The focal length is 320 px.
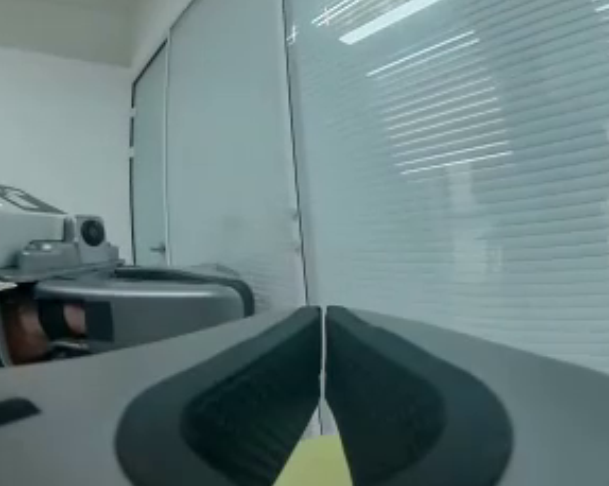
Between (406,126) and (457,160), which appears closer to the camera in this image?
(457,160)

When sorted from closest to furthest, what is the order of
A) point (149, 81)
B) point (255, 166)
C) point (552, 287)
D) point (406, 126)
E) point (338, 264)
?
point (552, 287), point (406, 126), point (338, 264), point (255, 166), point (149, 81)

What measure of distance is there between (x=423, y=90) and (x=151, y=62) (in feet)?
6.951

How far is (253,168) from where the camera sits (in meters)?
1.088

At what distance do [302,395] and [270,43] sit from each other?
1105 mm

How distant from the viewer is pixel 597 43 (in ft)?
1.166

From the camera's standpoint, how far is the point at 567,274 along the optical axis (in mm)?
495

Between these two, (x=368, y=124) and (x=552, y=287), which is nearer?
(x=552, y=287)

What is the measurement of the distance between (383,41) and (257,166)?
0.588m

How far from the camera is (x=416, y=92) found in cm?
63.2

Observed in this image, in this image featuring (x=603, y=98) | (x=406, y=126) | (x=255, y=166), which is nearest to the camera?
(x=603, y=98)

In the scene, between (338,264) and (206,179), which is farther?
(206,179)

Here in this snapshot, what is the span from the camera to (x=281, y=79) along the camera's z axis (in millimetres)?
920

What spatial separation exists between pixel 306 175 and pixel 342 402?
2.780ft

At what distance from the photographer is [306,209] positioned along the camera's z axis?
36.78 inches

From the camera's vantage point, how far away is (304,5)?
81.4cm

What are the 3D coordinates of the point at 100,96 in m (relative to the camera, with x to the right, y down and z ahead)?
(-1.705, -1.096, 2.202)

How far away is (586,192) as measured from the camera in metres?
0.443

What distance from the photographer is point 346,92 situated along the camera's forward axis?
76.6cm

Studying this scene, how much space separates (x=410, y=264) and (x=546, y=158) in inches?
14.45

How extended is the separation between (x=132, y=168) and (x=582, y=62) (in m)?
2.744

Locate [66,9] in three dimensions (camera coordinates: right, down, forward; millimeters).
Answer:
(-2123, -1830, 1913)

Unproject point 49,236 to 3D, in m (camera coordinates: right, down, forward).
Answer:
(-0.153, 0.005, 0.171)
